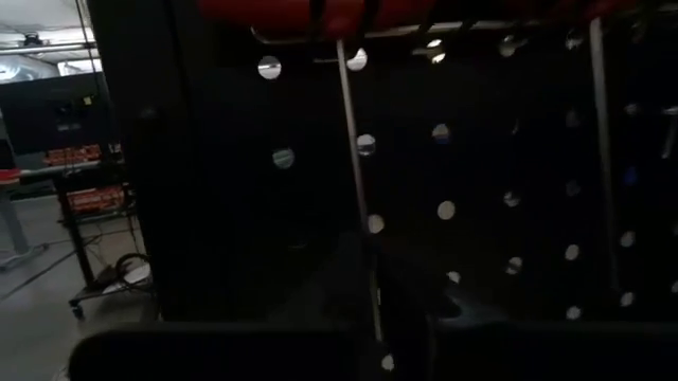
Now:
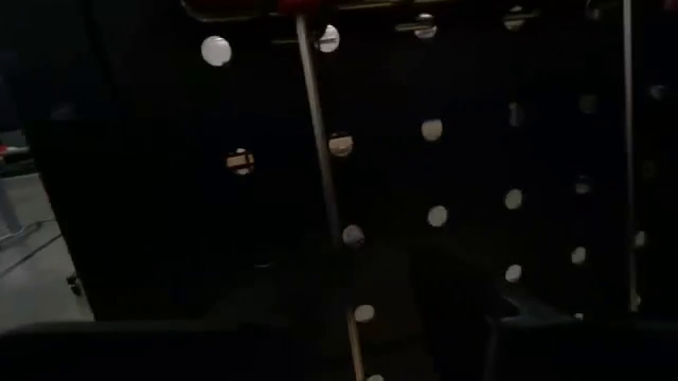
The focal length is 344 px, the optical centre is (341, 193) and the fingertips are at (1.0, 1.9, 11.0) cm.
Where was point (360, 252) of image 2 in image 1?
[377, 241]
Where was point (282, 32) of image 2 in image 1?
[322, 53]
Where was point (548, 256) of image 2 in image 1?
[543, 251]
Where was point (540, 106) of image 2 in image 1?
[532, 118]
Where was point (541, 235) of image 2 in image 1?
[536, 230]
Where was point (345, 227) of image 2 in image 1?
[370, 216]
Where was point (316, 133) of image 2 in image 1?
[350, 138]
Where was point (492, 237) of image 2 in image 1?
[492, 230]
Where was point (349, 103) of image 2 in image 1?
[374, 112]
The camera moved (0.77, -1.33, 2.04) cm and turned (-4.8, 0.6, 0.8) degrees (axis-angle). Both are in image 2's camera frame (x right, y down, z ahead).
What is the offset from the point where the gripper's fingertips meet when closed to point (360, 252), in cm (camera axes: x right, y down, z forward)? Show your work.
Match in image 1: (377, 241)
Lens distortion: small
With the camera's turn undone = (377, 241) rotated by (4.8, -0.6, -0.8) degrees = (374, 211)
Shift in y = 211 - 252 = -41 px
Pixels from centre = 211 - 193 = 18 px
Depth = (focal length * move down - pixels from centre * move ahead) / shift = (344 * (-1.33) - 18 * 2.04) / (-41) = (-457.52 - 36.72) / (-41) = -494.24 / (-41) = 12.1 cm
Right of the camera = (x - centre x) * depth / focal length = (360 - 341) * 12.1 / 344 = 0.7 cm
Down from the camera = (y - centre y) * depth / focal length = (252 - 193) * 12.1 / 344 = 2.1 cm
Offset = (right, down, depth) - fingertips = (0.7, 2.1, 12.1) - (1.0, 1.9, 11.0) = (-0.3, 0.2, 1.1) cm
Between the fingers? maybe
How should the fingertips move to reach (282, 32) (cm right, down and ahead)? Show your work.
Match in image 1: (322, 53)
Lens distortion: small
With the camera's turn undone = (322, 53) rotated by (4.8, -0.6, -0.8) degrees = (315, 18)
Shift in x = 315 - 282 = 33 px
Pixels from centre = 315 - 341 = -26 px
Depth = (focal length * move right - pixels from centre * move ahead) / shift = (344 * 0.77 - (-26) * 2.04) / 33 = (264.88 - (-53.04)) / 33 = 317.92 / 33 = 9.6 cm
Right of the camera = (x - centre x) * depth / focal length = (282 - 341) * 9.6 / 344 = -1.6 cm
Down from the camera = (y - centre y) * depth / focal length = (32 - 193) * 9.6 / 344 = -4.5 cm
Offset = (right, down, depth) - fingertips = (-1.6, -4.5, 9.6) - (1.0, 1.9, 11.0) = (-2.6, -6.4, -1.4) cm
Between the fingers? no
